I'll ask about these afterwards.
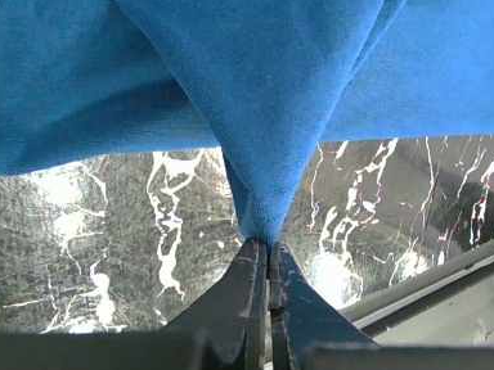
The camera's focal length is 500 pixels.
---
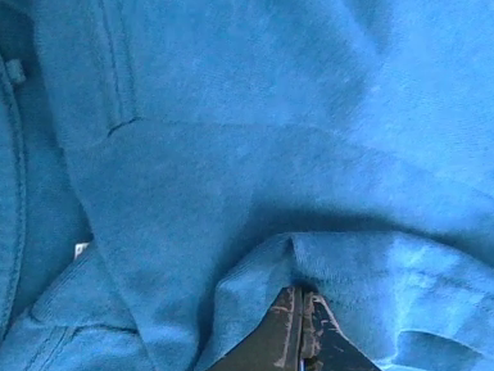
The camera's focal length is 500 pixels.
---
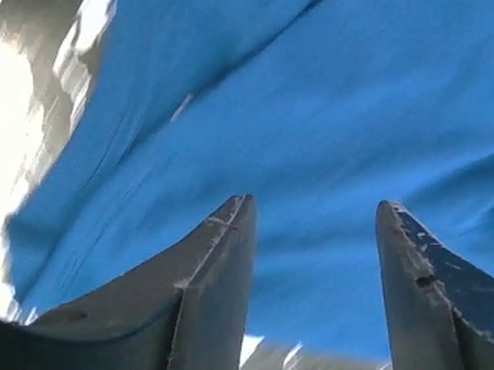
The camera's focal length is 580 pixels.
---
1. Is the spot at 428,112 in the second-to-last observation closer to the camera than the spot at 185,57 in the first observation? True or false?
True.
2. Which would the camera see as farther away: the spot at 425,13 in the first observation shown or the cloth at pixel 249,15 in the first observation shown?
spot at 425,13 in the first observation shown
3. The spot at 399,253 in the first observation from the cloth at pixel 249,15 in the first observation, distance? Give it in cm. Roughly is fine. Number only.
24
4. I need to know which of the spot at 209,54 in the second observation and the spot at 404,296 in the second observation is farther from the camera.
spot at 404,296 in the second observation
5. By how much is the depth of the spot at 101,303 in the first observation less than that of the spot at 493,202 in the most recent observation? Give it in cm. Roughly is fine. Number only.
9
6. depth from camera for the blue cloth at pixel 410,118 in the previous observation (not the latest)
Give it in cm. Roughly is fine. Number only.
15
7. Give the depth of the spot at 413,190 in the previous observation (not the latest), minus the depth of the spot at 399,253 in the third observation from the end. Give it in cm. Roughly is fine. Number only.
-19
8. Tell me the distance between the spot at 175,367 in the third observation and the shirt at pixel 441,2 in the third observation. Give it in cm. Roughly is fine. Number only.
27
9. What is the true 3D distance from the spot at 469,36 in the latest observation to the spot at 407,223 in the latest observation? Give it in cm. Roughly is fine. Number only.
21
